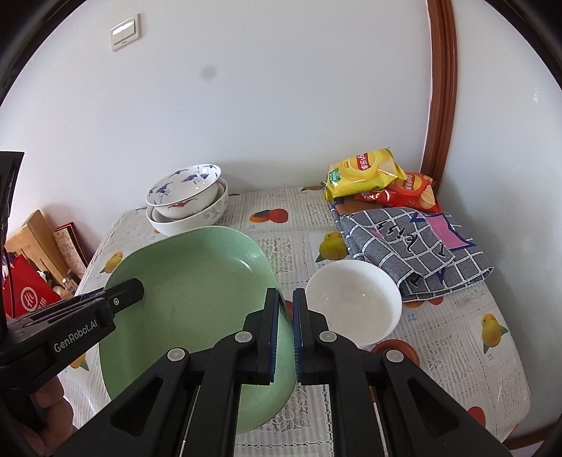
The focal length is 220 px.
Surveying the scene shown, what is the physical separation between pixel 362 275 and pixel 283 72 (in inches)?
18.12

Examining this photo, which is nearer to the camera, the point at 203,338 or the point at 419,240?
the point at 203,338

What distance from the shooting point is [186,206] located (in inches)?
15.01

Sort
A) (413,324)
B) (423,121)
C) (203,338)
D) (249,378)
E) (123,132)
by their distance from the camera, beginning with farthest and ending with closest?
(423,121) → (123,132) → (413,324) → (203,338) → (249,378)

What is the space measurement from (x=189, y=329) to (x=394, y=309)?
0.23 m

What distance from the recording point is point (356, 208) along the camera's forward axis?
0.46 metres

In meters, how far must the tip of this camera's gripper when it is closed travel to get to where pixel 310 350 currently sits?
0.06

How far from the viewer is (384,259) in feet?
0.93

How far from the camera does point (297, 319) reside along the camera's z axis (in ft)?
0.30

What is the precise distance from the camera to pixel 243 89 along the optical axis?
408 mm

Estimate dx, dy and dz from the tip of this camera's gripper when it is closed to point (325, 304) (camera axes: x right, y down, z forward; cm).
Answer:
(5.3, 5.1, 15.4)

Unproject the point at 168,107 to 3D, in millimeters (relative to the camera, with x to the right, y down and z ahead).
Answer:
(-288, -326, 402)

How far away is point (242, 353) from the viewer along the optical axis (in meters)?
0.07

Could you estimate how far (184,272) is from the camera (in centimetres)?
16.1

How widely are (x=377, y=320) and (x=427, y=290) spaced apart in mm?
106

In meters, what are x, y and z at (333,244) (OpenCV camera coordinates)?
(0.088, 0.009, 0.391)

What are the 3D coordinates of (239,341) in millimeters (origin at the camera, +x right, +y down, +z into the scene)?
(-17, 38, 73)

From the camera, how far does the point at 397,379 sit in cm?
5.1

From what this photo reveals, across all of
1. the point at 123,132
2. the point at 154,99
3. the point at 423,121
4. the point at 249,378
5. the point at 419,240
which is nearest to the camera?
the point at 249,378

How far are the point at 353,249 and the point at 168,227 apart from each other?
34.3 cm

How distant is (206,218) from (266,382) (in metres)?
0.38

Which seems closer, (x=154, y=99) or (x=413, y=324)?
(x=413, y=324)

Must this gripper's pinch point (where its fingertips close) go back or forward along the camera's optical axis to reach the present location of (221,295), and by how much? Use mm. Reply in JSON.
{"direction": "forward", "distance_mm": 25}

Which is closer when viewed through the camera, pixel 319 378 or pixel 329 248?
pixel 319 378

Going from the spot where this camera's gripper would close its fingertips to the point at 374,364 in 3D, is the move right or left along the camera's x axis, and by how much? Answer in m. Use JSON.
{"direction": "right", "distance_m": 0.031}

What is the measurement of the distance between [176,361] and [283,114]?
0.53 metres

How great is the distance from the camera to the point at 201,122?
0.45 metres
